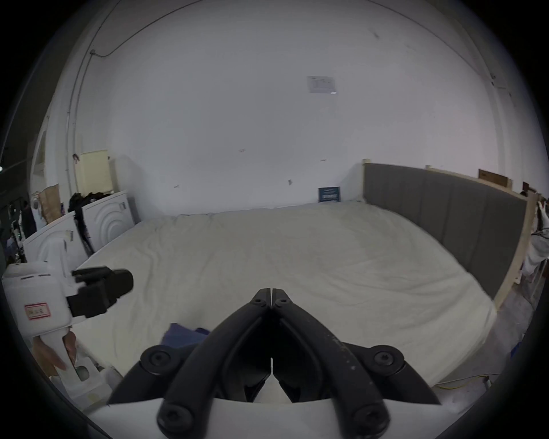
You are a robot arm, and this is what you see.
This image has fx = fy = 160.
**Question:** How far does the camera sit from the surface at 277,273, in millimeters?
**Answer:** Approximately 491 mm.

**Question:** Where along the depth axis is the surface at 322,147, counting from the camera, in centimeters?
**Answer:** It's 111.7 cm away.

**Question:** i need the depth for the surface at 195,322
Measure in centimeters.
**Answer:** Roughly 32.1 cm.

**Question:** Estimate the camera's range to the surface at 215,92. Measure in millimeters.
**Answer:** It's about 968 mm away.

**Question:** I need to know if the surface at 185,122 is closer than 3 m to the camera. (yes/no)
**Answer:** yes

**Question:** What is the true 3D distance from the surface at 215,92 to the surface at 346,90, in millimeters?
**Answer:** Approximately 1035 mm.

